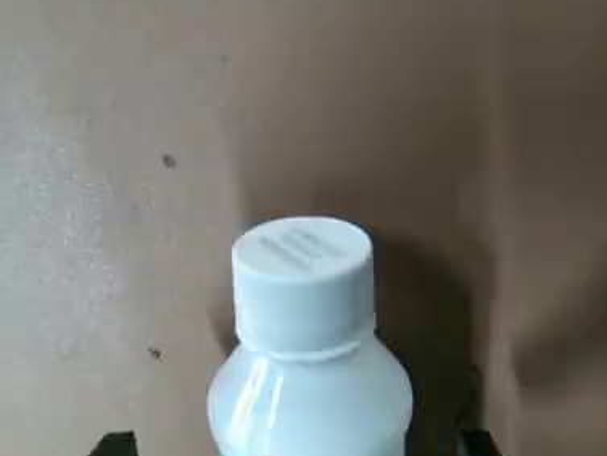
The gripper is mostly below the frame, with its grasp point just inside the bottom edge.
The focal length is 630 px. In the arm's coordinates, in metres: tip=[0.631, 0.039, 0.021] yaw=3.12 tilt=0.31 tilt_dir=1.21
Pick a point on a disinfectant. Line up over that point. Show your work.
Disinfectant: pixel (306, 432)
Going straight down, the gripper lands at: (302, 443)
Error right in the picture ≈ 0.005 m
Error up in the picture ≈ 0.026 m
Picture right, in the arm's axes = (cos(yaw), sin(yaw)) = (cos(3.12), sin(3.12)) = (-1.000, 0.022)
Picture up, in the arm's axes = (-sin(yaw), cos(yaw)) = (-0.022, -1.000)
Move = error right × picture right + error up × picture up = 0.005 × (-1.000, 0.022) + 0.026 × (-0.022, -1.000) = (-0.006, -0.026) m
New position = tip + move = (0.631, 0.039) + (-0.006, -0.026) = (0.625, 0.013) m
Distance to move = √((-0.006)² + (-0.026)²) = 0.027 m
Lined up already (within 0.02 m)? 0.027 ≥ 0.02, so no
